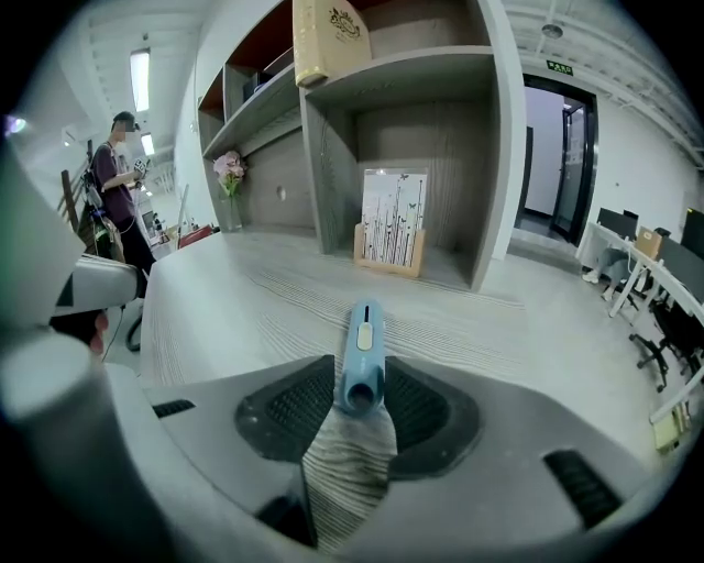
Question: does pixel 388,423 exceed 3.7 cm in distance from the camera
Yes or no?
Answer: yes

